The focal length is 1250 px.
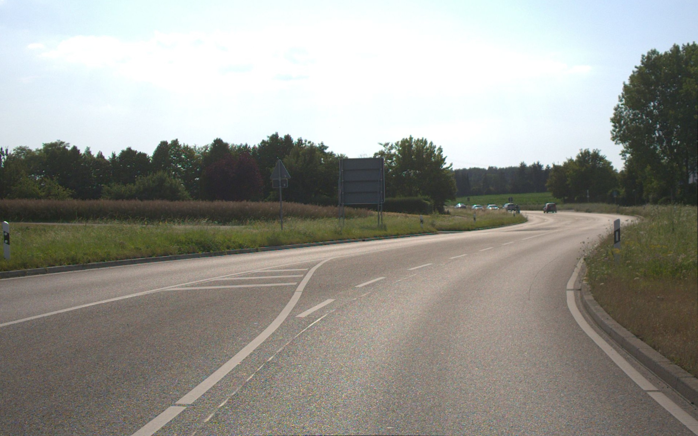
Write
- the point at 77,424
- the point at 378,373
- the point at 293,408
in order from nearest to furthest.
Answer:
the point at 77,424 → the point at 293,408 → the point at 378,373

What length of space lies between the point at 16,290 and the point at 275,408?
12.5 m

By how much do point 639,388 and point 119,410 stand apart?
4.30 metres

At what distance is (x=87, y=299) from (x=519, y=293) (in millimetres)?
7156

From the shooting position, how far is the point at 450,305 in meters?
18.6

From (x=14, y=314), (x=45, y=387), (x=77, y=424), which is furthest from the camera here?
(x=14, y=314)

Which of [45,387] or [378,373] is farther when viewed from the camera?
[378,373]

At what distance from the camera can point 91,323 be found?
15.3 meters

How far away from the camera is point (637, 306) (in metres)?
15.4

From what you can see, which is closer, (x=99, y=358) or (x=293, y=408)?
(x=293, y=408)

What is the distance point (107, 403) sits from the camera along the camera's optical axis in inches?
366

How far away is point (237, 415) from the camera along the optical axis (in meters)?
8.83

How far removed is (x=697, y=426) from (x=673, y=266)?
1271cm

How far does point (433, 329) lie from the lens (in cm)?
1514

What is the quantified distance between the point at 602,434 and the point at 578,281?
15.7 metres

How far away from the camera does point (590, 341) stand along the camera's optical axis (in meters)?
13.9

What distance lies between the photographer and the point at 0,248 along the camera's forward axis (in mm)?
27015

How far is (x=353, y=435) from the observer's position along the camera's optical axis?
27.0ft

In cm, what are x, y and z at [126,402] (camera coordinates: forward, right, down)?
(939, -166, 142)

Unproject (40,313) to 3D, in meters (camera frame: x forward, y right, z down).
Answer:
(16.63, -4.09, 1.32)

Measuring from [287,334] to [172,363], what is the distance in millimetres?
2743

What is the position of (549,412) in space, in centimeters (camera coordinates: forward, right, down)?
(917, 149, 146)

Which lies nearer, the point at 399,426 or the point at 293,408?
the point at 399,426
